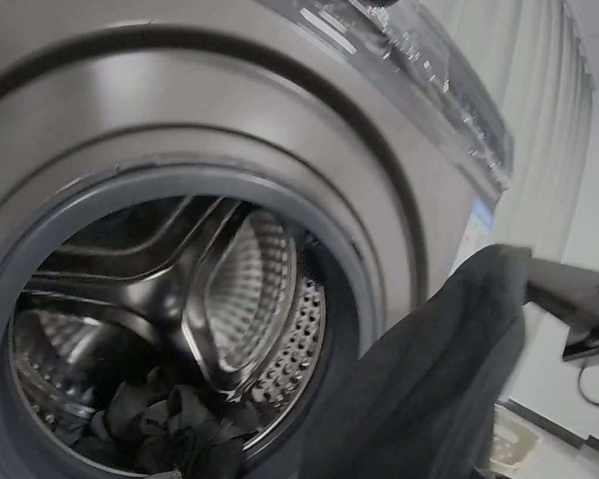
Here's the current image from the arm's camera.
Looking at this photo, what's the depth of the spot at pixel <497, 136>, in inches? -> 12.5 in
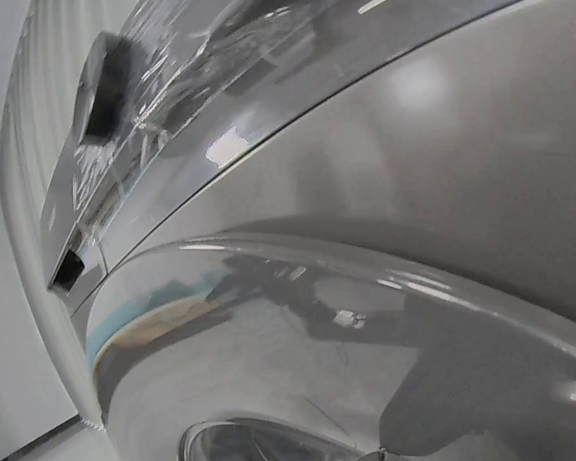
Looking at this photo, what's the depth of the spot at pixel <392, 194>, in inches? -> 3.0 in
